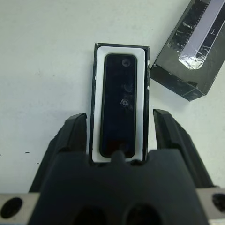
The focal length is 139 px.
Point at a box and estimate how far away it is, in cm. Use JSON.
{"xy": [95, 101], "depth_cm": 11.8}
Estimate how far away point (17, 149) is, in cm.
13.0
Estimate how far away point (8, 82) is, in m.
0.134
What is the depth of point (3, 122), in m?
0.131
